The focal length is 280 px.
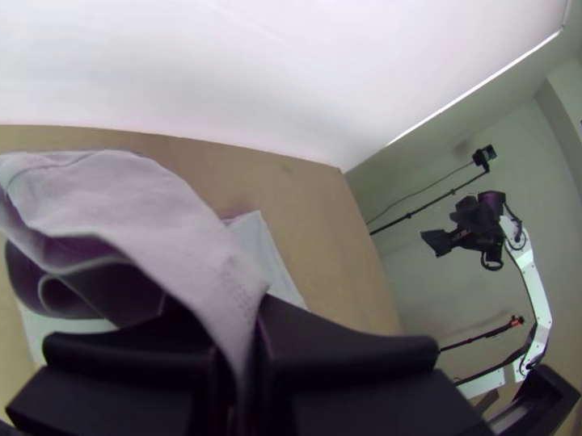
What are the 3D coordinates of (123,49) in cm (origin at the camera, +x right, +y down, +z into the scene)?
(-19.1, -20.8, 24.6)

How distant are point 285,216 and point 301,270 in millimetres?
109

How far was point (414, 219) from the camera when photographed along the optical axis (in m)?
1.86

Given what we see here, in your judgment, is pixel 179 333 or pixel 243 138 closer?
pixel 179 333

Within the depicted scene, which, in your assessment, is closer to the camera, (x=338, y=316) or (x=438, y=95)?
(x=338, y=316)

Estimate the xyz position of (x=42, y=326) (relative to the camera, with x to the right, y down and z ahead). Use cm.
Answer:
(-22.8, 10.6, 16.9)

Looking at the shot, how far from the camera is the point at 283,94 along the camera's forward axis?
48.8 cm

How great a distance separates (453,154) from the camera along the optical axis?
157.1cm

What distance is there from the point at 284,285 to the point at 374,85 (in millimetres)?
488

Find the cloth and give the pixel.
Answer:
(138,209)

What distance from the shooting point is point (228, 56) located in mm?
349

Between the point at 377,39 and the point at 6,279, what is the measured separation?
644 millimetres

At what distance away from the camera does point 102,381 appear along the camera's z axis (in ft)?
0.10

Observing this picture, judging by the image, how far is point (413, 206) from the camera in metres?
1.73

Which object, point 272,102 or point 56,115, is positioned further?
point 272,102

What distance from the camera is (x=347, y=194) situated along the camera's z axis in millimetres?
837

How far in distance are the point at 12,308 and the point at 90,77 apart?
28.9 cm

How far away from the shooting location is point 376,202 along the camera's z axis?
1.81 meters
